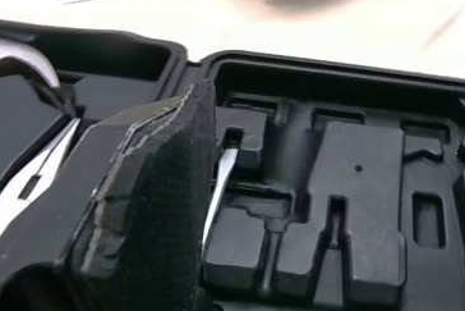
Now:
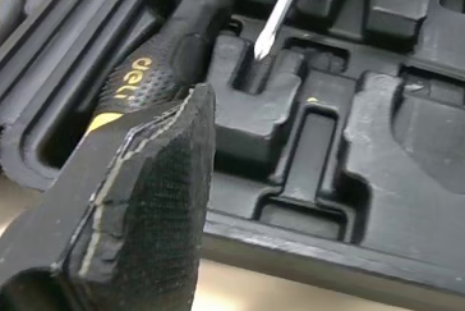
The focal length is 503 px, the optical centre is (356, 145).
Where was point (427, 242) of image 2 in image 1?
out of view
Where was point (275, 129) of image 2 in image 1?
out of view
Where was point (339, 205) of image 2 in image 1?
out of view
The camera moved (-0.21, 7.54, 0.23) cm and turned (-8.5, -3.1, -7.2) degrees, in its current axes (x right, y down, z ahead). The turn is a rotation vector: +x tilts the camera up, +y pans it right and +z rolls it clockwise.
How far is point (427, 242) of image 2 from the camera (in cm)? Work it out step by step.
Same point in image 1: out of view, so can't triangulate
Depth ≈ 14.6 cm
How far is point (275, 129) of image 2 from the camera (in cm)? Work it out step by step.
Same point in image 1: out of view, so can't triangulate
Depth ≈ 15.7 cm
